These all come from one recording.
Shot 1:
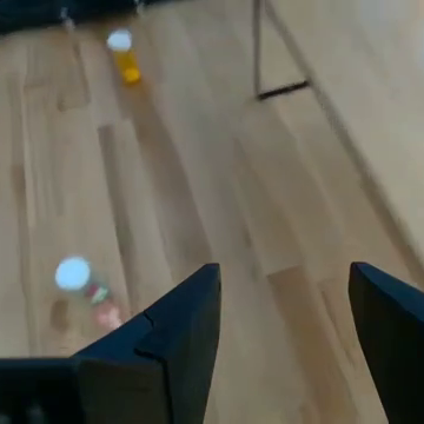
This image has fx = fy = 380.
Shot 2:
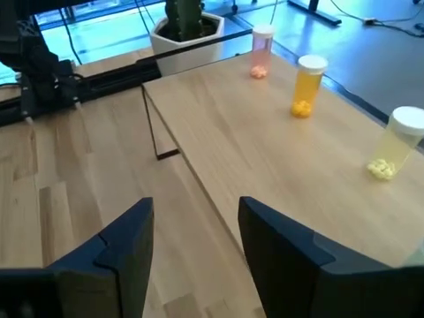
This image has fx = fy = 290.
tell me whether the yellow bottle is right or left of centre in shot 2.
Right

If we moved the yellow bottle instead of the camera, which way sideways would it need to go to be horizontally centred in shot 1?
Right

